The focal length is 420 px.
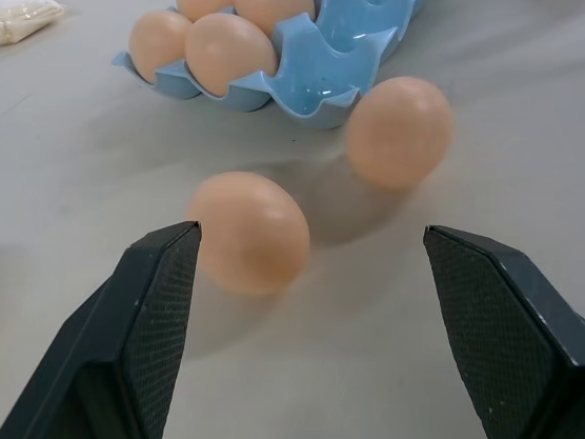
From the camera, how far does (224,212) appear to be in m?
0.143

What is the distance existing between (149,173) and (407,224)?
13.6 centimetres

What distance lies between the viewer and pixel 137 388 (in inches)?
2.47

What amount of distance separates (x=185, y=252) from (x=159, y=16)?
0.177 m

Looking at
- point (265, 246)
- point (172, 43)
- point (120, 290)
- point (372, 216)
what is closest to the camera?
point (120, 290)

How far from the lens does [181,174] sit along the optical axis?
0.701 feet

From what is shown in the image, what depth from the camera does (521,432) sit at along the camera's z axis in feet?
0.218

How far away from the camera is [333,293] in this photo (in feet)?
0.498

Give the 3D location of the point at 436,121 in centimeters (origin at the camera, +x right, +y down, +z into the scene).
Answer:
(5.5, -3.7, 15.8)

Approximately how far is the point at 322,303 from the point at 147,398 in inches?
3.55

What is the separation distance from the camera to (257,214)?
142mm

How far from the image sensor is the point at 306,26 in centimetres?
20.6

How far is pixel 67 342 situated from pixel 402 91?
0.465 ft

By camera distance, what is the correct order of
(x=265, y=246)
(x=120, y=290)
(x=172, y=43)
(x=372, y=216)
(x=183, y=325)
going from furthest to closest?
1. (x=172, y=43)
2. (x=372, y=216)
3. (x=265, y=246)
4. (x=183, y=325)
5. (x=120, y=290)

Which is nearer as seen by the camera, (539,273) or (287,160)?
(539,273)

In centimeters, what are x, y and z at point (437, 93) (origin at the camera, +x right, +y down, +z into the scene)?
(5.7, -5.0, 16.2)

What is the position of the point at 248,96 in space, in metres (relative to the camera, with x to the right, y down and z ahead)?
(-0.022, -0.062, 0.208)

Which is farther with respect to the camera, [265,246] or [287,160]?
[287,160]

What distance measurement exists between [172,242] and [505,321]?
0.062 meters

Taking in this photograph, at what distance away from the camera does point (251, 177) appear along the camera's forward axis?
15.2 cm

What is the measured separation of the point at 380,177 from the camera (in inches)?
6.78

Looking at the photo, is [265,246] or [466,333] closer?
[466,333]
